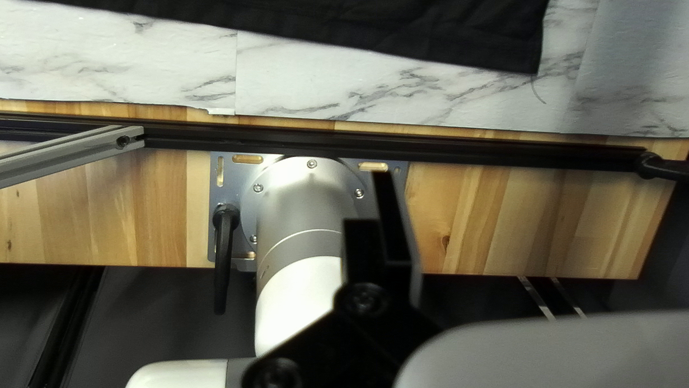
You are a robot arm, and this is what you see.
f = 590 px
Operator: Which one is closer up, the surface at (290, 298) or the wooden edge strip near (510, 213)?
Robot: the surface at (290, 298)
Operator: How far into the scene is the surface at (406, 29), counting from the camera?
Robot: 49.9 cm
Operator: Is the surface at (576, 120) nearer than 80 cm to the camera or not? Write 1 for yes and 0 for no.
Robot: 1
